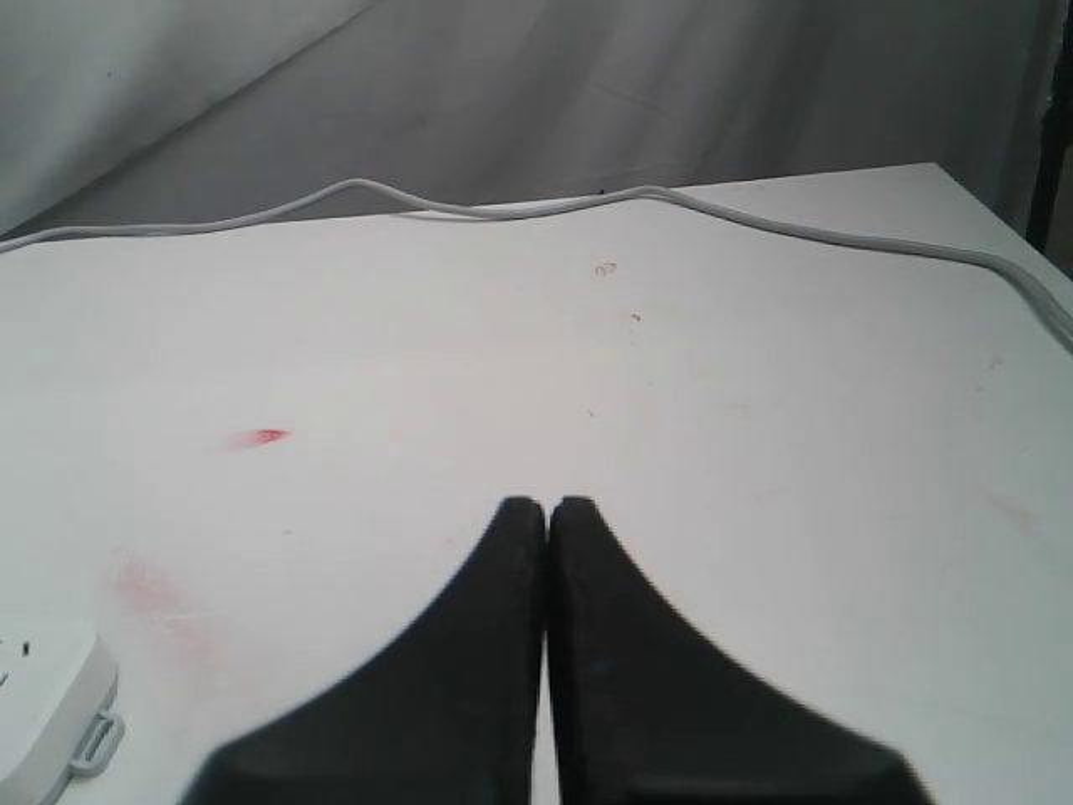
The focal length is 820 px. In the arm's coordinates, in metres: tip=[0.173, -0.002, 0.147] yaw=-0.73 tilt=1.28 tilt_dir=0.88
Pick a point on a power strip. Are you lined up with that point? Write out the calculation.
Power strip: at (61, 733)
Spot straight below the gripper: below the picture
Error right in the picture ≈ -0.176 m
Error up in the picture ≈ 0.075 m
Picture right, in the arm's axes = (cos(yaw), sin(yaw)) = (cos(-0.73), sin(-0.73)) = (0.745, -0.667)
Picture up, in the arm's axes = (-sin(yaw), cos(yaw)) = (0.667, 0.745)
Move = error right * picture right + error up * picture up = -0.176 * (0.745, -0.667) + 0.075 * (0.667, 0.745) = (-0.081, 0.173) m
Goal = tip + move = (0.173, -0.002) + (-0.081, 0.173) = (0.092, 0.171) m
Distance to move = sqrt((-0.081)^2 + 0.173^2) = 0.191 m
Lined up (within 0.02 m)? 0.191 >= 0.02, so no
